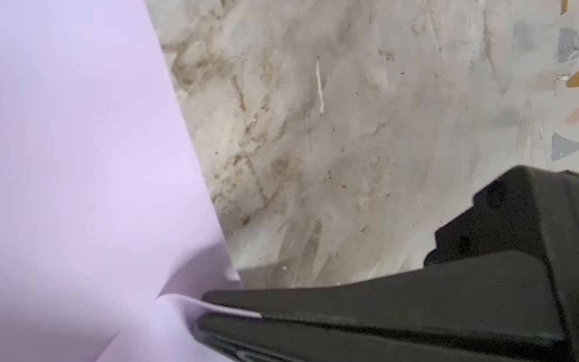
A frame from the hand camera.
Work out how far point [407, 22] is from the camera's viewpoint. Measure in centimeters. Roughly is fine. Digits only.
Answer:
22
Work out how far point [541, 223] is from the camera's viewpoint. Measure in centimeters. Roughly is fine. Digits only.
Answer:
11
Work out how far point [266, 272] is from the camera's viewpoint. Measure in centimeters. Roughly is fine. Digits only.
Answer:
14
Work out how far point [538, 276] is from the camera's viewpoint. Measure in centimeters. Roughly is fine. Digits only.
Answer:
11
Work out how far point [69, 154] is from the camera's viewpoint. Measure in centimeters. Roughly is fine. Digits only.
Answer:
8
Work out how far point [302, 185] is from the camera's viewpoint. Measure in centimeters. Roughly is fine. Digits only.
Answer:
15
